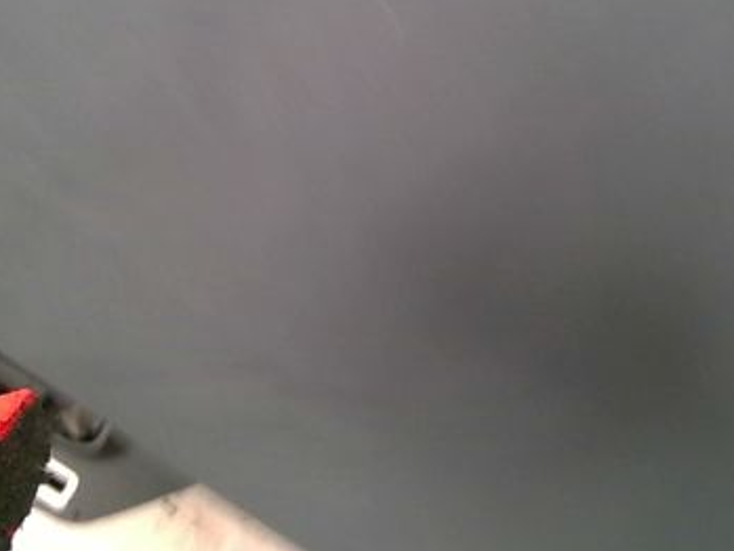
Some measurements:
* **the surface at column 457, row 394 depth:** 11.9 in
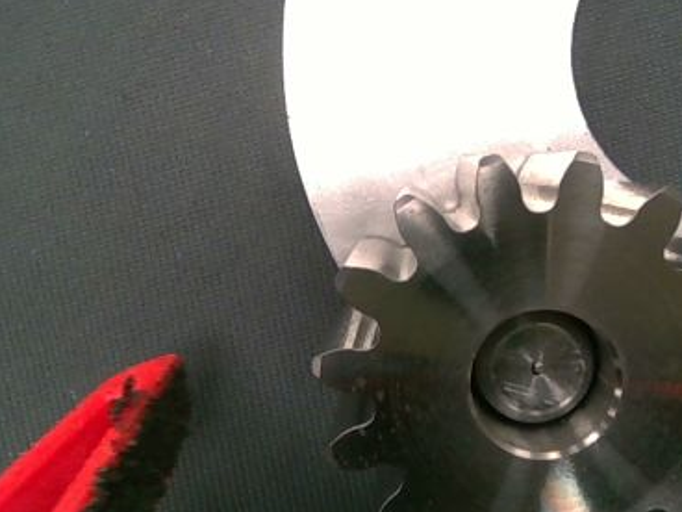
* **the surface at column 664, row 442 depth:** 3.2 in
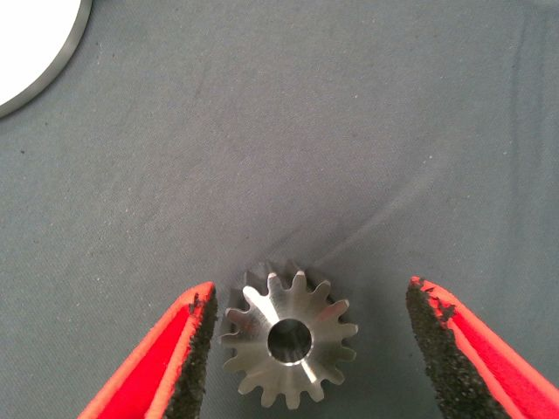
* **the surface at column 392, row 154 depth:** 5.8 in
